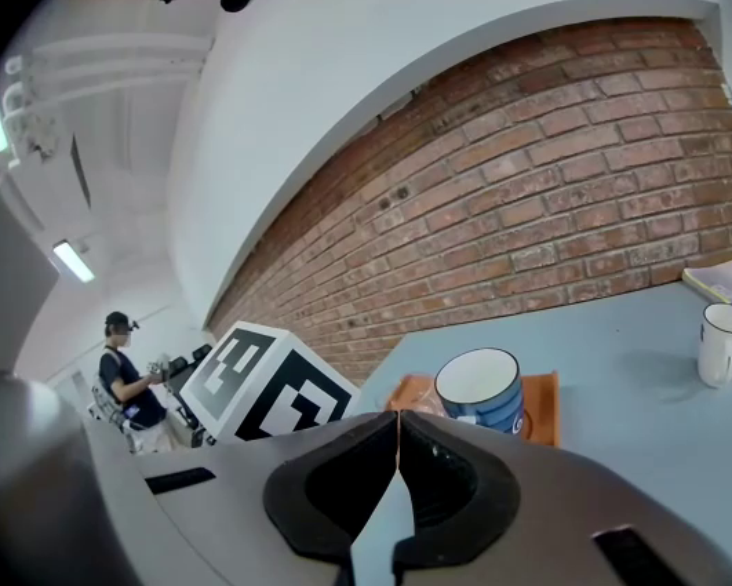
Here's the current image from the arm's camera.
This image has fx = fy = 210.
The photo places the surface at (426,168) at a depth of 0.504 metres.
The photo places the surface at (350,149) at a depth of 0.615 metres.
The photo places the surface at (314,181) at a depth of 0.751 metres.
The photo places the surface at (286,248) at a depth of 1.012 metres.
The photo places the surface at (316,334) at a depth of 1.130 metres.
